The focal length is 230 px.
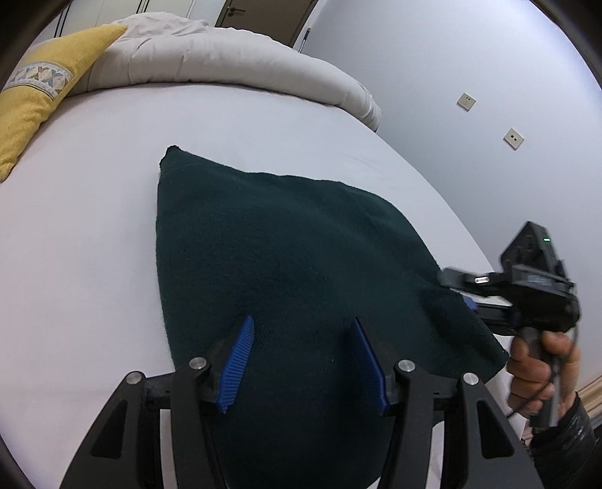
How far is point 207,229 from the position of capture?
6.14 inches

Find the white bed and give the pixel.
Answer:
(87, 233)

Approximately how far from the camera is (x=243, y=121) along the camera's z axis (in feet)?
1.083

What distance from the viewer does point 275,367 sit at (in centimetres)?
12.3

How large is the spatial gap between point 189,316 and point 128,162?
0.672 feet

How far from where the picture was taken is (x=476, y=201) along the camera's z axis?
916 mm

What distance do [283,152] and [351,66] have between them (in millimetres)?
1739

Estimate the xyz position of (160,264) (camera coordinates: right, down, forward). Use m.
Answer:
(-0.101, 0.004, 0.144)

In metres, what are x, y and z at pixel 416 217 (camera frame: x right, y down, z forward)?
(0.188, -0.067, 0.338)

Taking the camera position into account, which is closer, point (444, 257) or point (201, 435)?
point (201, 435)

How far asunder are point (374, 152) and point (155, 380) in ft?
1.688

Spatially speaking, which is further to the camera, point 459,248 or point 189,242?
point 459,248

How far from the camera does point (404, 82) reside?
1033 millimetres

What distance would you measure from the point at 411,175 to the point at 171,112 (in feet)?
1.606

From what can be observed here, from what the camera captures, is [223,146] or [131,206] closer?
[131,206]

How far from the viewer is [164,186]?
17.5cm

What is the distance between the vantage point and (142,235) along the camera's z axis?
15.6 cm

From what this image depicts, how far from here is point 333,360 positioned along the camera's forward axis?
0.131 m
